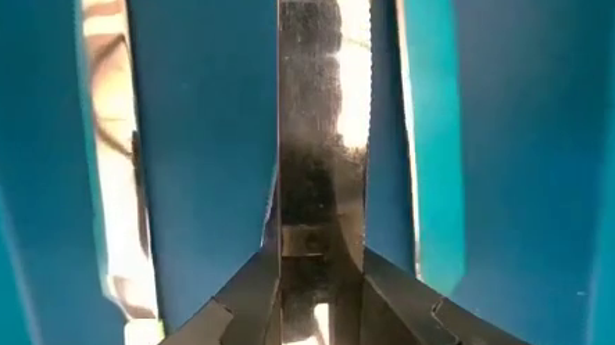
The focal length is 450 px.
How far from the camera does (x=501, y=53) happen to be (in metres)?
0.118

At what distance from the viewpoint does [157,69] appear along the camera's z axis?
11.9cm

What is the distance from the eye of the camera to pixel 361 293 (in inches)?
3.49

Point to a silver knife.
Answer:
(315, 150)

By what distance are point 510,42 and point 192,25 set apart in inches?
3.18

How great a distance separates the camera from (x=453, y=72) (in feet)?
0.392

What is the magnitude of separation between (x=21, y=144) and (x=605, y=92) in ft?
0.516

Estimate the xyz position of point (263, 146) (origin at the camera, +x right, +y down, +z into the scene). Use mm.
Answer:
(-12, -7, 123)

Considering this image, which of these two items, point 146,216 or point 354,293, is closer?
point 354,293

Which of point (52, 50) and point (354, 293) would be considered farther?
point (52, 50)

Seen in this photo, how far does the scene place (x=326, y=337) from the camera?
8.9 cm

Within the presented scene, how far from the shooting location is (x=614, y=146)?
0.401ft

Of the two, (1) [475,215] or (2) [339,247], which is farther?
(1) [475,215]

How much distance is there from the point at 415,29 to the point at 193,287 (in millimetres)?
95

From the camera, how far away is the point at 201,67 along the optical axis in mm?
118

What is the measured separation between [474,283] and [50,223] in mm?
126

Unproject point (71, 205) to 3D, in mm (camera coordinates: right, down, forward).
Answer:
(-69, 10, 127)

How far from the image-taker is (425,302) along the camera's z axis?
2.94 inches
